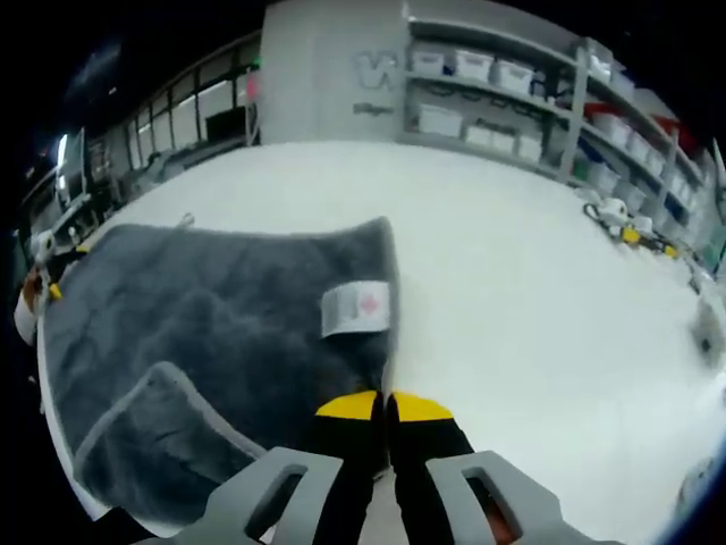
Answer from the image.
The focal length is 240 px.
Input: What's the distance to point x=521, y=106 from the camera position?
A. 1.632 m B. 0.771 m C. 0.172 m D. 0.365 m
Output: A.
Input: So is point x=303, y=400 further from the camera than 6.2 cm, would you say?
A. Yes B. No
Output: A.
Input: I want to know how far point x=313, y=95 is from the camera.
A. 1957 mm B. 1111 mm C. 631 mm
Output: A.
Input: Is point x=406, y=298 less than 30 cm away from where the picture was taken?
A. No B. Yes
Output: B.
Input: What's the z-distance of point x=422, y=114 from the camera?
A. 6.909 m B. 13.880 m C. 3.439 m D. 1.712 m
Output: D.
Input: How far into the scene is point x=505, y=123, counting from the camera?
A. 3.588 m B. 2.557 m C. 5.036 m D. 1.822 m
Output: D.
